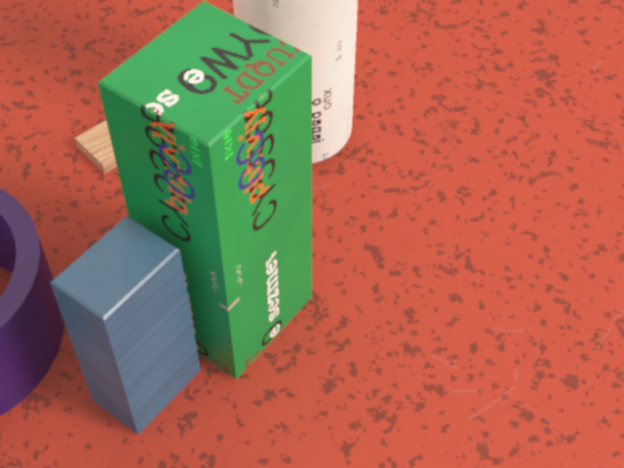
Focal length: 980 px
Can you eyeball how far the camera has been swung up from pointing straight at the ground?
38°

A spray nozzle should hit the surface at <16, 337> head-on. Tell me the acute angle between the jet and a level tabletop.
0°

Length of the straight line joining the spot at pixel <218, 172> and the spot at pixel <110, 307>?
60 millimeters

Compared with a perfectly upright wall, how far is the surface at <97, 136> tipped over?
90°

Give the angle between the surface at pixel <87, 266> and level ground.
0°

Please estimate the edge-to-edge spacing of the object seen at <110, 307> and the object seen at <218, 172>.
5 millimeters

